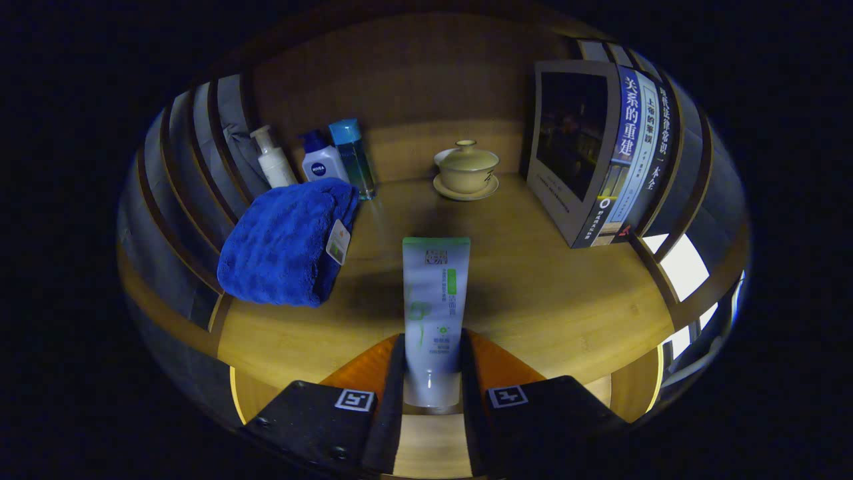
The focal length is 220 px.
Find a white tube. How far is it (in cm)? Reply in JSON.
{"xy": [433, 313], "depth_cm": 12.0}
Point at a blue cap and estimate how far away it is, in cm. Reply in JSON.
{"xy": [314, 141], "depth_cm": 25.2}
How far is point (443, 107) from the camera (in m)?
0.276
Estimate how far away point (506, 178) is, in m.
0.360
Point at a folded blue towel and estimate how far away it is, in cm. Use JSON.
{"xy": [286, 247], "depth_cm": 18.5}
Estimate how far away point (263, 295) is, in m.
0.173
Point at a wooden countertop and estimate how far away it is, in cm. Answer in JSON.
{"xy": [546, 294], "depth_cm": 18.9}
